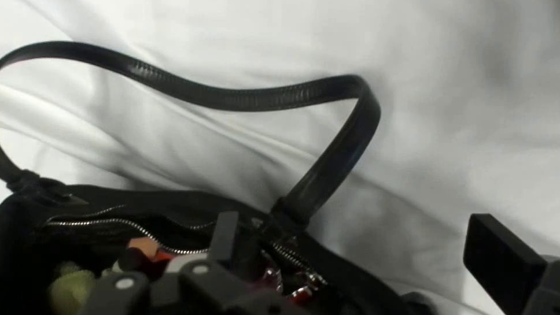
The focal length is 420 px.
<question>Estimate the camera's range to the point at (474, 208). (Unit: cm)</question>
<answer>About 26.4 cm.</answer>
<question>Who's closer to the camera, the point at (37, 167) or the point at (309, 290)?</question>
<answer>The point at (309, 290).</answer>
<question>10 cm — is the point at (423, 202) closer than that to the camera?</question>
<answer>No.</answer>
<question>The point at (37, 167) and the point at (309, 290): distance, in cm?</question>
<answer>About 26.8 cm.</answer>
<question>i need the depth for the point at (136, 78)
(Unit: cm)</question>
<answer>About 30.1 cm.</answer>
